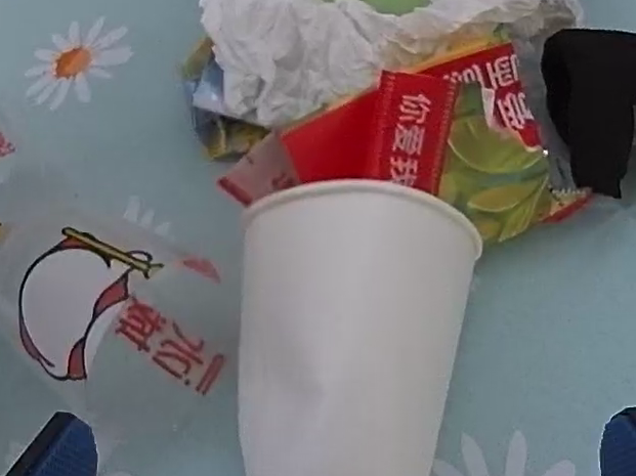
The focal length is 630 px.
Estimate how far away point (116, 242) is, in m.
0.186
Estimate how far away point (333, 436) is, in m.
0.162
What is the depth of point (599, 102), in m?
0.214
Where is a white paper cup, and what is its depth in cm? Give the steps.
Location: (356, 274)
Endpoints: (241, 330), (454, 350)
Apparent size = √((454 - 241)² + (350 - 330)²) = 214 px
Real size ≈ 6.5 cm
Depth = focal length · real size / apparent size = 630 · 6.5 / 214 = 19.1 cm
